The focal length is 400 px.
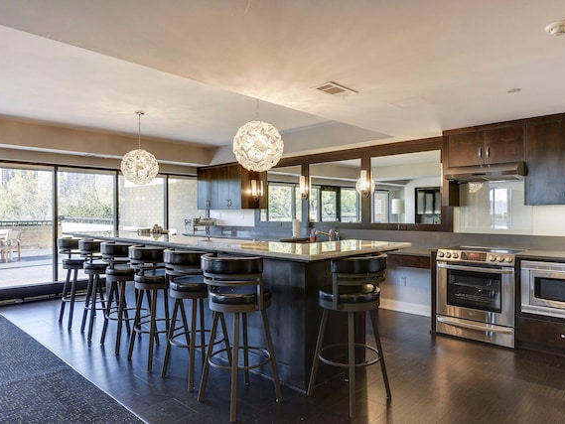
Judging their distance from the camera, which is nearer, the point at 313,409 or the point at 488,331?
the point at 313,409

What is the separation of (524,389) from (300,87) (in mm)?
2804

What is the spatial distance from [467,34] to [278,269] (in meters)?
2.00

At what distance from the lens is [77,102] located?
4510 mm

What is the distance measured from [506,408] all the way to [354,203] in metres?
3.54

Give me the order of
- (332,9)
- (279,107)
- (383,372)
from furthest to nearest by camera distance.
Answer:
1. (279,107)
2. (383,372)
3. (332,9)

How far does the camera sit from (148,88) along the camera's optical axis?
4.03 meters

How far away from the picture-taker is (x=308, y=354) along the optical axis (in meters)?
2.91

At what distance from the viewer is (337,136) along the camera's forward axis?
5.45 metres

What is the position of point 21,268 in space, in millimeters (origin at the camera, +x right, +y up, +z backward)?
(-4041, -877, -6236)

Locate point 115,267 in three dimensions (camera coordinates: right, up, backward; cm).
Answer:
(-178, -60, -429)

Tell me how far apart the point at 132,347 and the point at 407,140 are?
13.1ft

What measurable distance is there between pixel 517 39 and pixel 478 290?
2661 mm

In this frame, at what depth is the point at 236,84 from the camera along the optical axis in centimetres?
288

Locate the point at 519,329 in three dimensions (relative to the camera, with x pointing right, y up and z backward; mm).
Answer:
(2284, -1128, -3758)

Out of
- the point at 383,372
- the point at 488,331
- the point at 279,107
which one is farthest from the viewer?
the point at 279,107

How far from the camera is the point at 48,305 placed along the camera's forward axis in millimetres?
5743

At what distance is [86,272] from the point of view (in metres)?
4.34

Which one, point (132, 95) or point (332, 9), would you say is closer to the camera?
point (332, 9)

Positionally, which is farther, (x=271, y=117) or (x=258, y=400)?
(x=271, y=117)

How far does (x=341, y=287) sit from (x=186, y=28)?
1874 millimetres

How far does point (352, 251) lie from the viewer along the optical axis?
9.48ft

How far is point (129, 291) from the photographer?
491 cm
